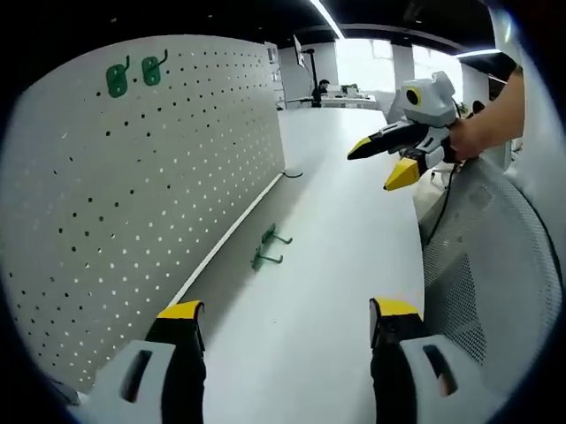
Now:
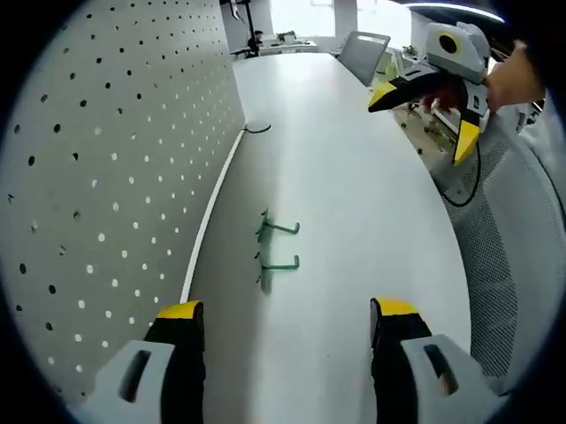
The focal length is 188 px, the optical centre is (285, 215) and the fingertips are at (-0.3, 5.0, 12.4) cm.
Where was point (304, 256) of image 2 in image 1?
[288, 257]
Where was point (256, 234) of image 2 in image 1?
[262, 236]
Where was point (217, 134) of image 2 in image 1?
[251, 169]
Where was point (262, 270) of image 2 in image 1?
[257, 257]
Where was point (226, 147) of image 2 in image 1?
[260, 184]
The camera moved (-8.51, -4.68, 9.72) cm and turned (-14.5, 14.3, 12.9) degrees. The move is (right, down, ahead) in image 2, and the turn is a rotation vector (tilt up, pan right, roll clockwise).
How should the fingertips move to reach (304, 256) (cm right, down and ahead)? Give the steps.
Match in image 1: (288, 257)
Lens distortion: small
With the camera's turn undone = (288, 257) rotated by (14.5, -14.3, -12.9) degrees = (245, 213)
Parallax in x = 245 − 304 = -59 px
Pixels from centre = 245 − 285 = -40 px
Depth = (focal length × move right − pixels from centre × move ahead) ÷ parallax = (188 × (-8.51) − (-40) × 9.72) ÷ (-59) = (-1599.88 − (-388.8)) ÷ (-59) = -1211.08 ÷ (-59) = 20.5 cm
Right of the camera = (x − centre x) × depth ÷ focal length = (304 − 285) × 20.5 ÷ 188 = 2.1 cm
Down from the camera = (y − centre y) × depth ÷ focal length = (256 − 215) × 20.5 ÷ 188 = 4.5 cm
From the fingertips = (right, down, depth) − fingertips = (2.1, 4.5, 20.5) − (-0.3, 5.0, 12.4) = (2.4, -0.5, 8.1) cm
Is that point where the fingertips would close? no
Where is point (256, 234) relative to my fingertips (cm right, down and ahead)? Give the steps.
Match in image 1: (262, 236)
Lens distortion: small
With the camera's turn undone = (262, 236) rotated by (14.5, -14.3, -12.9) degrees = (212, 199)
Parallax in x = 212 − 256 = -44 px
Pixels from centre = 212 − 285 = -73 px
Depth = (focal length × move right − pixels from centre × move ahead) ÷ parallax = (188 × (-8.51) − (-73) × 9.72) ÷ (-44) = (-1599.88 − (-709.56)) ÷ (-44) = -890.32 ÷ (-44) = 20.2 cm
Right of the camera = (x − centre x) × depth ÷ focal length = (256 − 285) × 20.2 ÷ 188 = -3.1 cm
Down from the camera = (y − centre y) × depth ÷ focal length = (234 − 215) × 20.2 ÷ 188 = 2.0 cm
From the fingertips = (right, down, depth) − fingertips = (-3.1, 2.0, 20.2) − (-0.3, 5.0, 12.4) = (-2.8, -3.0, 7.8) cm
Is that point where the fingertips would close? no
